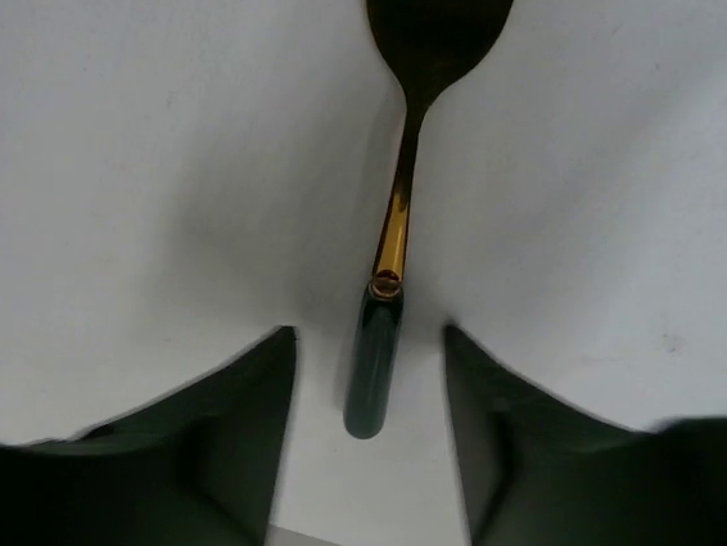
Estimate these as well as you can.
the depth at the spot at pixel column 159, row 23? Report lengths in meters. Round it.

Around 0.09 m.

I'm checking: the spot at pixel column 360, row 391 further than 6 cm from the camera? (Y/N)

Y.

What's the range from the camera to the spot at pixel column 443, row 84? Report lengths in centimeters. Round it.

Around 9 cm.

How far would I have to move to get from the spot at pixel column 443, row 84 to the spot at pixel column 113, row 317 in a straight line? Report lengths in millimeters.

Around 132 mm.

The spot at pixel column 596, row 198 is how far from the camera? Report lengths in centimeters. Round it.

Around 10 cm.

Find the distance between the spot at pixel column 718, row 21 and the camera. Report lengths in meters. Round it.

Around 0.07 m.

